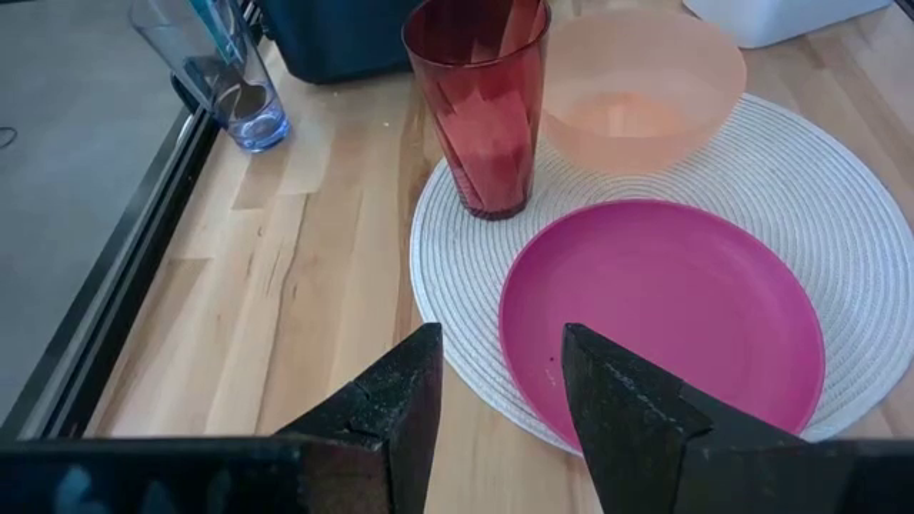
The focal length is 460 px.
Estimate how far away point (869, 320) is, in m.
0.301
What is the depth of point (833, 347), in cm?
29.5
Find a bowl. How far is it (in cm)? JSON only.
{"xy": [646, 66], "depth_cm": 43.8}
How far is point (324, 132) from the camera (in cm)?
48.5
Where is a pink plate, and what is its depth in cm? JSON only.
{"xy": [646, 270], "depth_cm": 33.7}
